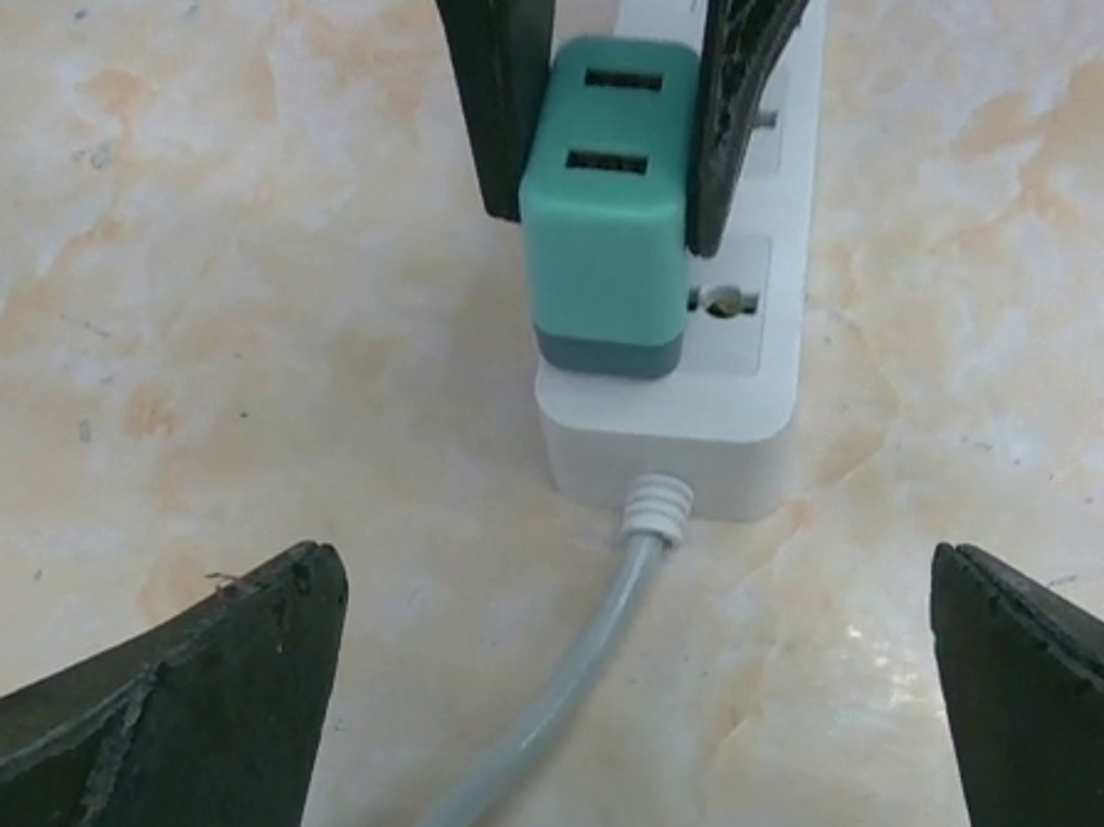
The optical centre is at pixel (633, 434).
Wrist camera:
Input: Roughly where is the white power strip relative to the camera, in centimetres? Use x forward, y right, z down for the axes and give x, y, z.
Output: 19.3, 1.2, -0.2
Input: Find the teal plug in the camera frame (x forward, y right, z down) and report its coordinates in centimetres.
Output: 16.1, -0.4, -3.7
